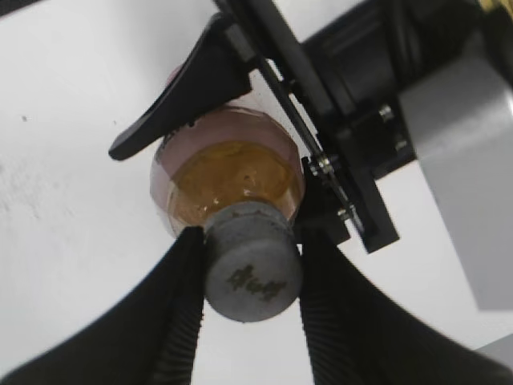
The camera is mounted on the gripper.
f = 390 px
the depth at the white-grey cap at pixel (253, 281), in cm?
The distance between the lens and the white-grey cap at pixel (253, 281) is 10.3 centimeters.
